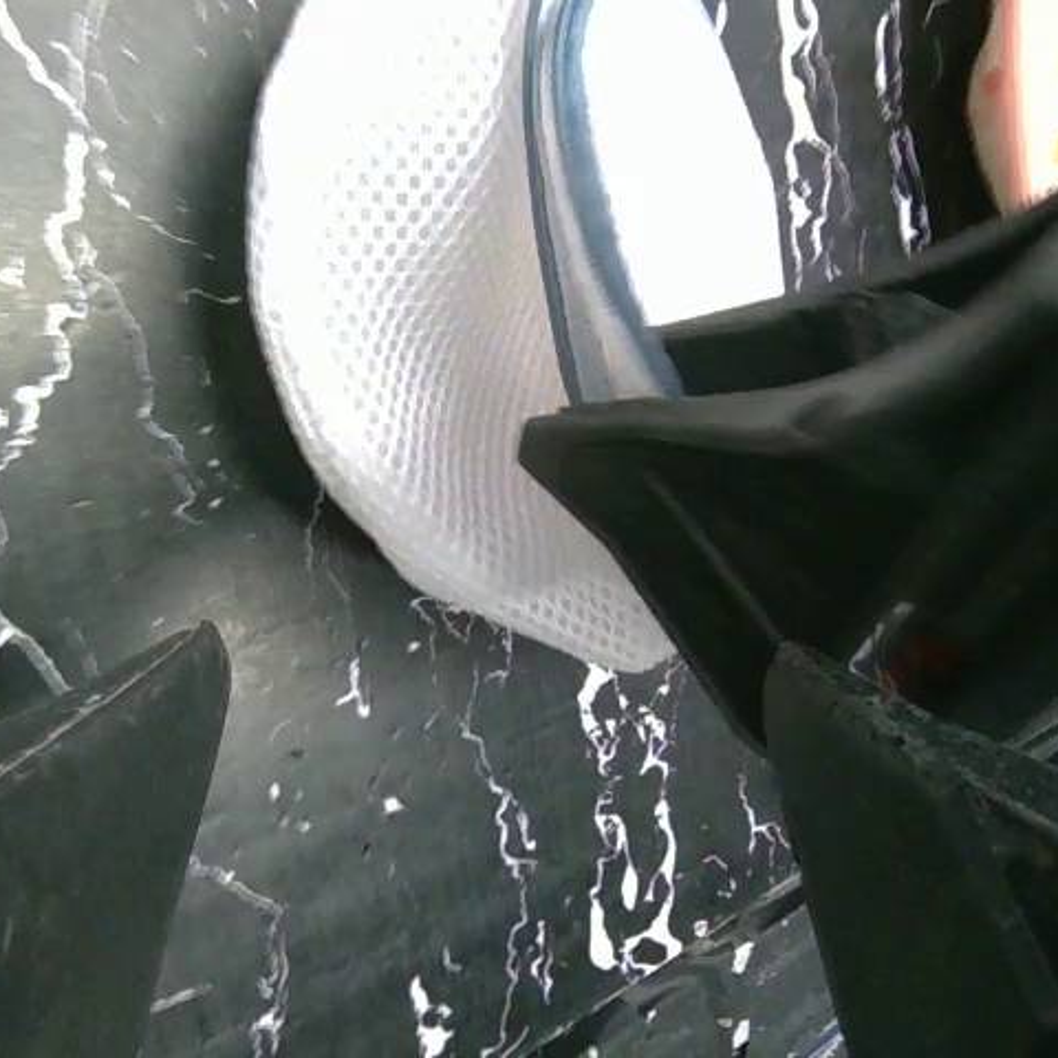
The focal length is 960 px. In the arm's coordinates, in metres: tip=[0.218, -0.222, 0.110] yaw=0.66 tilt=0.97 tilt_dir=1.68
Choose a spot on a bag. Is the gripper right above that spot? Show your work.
Bag: pixel (424, 331)
Spot straight below the gripper: (254, 587)
Gap right in the picture ≈ 0.018 m
Gap up in the picture ≈ 0.056 m
Picture right, in the arm's axes = (cos(yaw), sin(yaw)) = (cos(0.66), sin(0.66)) = (0.790, 0.613)
Picture up, in the arm's axes = (-sin(yaw), cos(yaw)) = (-0.613, 0.790)
Move = gap right · picture right + gap up · picture up = 0.018 · (0.790, 0.613) + 0.056 · (-0.613, 0.790) = (-0.020, 0.055) m
New position = tip + move = (0.218, -0.222) + (-0.020, 0.055) = (0.198, -0.167) m
Distance to move = √((-0.020)² + 0.055²) = 0.059 m
Lined up (within 0.02 m)? 0.059 ≥ 0.02, so no
